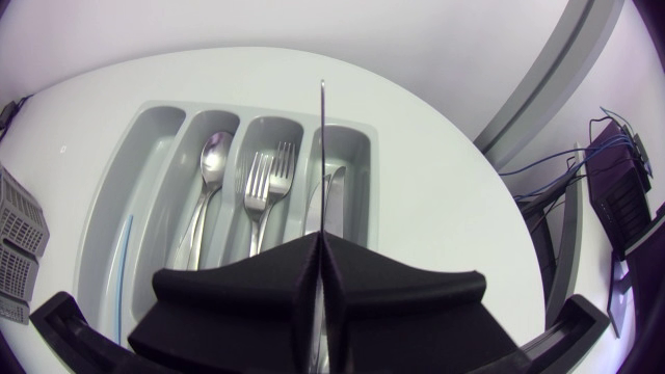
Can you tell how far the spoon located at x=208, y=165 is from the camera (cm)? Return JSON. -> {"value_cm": 23.1}
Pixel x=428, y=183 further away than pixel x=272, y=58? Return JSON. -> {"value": false}
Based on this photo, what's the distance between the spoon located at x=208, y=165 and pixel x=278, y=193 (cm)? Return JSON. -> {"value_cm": 8.3}
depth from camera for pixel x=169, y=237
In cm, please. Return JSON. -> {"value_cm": 19.4}
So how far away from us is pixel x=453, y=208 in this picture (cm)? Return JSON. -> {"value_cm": 26.3}
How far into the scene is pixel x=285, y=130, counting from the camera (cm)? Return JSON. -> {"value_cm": 23.5}
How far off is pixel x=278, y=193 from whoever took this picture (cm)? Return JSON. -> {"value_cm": 23.8}
